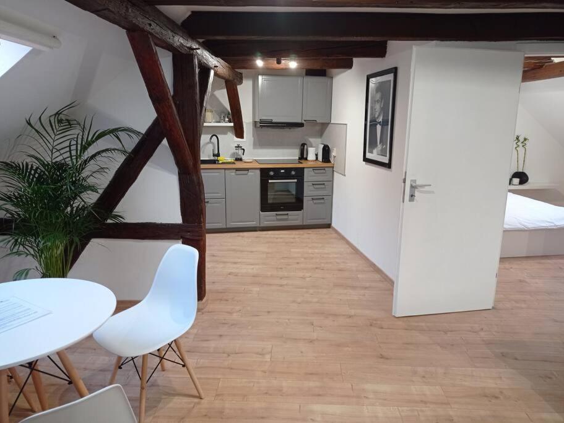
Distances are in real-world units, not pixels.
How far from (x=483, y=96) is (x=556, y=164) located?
380cm

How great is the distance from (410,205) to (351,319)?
101cm

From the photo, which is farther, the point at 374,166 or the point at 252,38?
the point at 374,166

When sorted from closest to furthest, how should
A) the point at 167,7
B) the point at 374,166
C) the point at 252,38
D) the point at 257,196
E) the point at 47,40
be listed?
the point at 47,40 < the point at 167,7 < the point at 252,38 < the point at 374,166 < the point at 257,196

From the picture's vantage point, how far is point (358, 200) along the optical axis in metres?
4.61

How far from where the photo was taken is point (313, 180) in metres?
5.55

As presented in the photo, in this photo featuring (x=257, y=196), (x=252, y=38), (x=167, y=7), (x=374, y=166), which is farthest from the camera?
(x=257, y=196)

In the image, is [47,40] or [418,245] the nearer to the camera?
[47,40]

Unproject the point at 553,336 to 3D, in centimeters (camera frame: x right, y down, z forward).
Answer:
(202, 93, 290)

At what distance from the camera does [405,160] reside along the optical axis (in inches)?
113

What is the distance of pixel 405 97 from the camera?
335 centimetres

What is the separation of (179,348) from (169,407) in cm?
32

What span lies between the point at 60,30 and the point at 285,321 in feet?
7.93

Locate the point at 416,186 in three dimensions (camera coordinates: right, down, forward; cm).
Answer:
(101, -19, 292)

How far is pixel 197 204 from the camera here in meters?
3.12

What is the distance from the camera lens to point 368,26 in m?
2.72

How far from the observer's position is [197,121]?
295 centimetres

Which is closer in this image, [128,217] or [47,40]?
[47,40]

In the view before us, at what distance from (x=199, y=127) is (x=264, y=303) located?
158cm

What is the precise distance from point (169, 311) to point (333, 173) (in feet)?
12.4

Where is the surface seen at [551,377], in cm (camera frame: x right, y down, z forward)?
(169, 104, 244)

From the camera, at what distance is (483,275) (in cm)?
320

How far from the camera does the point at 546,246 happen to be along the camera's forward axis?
14.8 feet
